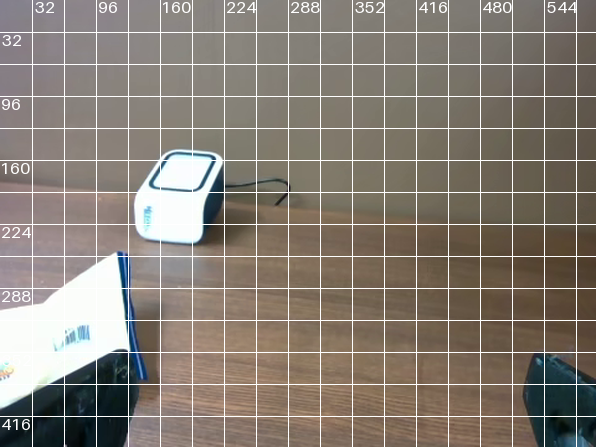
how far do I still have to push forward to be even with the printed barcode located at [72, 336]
189 mm.

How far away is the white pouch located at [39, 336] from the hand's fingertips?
354 mm.

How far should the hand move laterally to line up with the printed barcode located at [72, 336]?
216 mm left.

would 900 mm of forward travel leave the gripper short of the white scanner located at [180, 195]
Nope.

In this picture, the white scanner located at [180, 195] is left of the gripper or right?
Left.

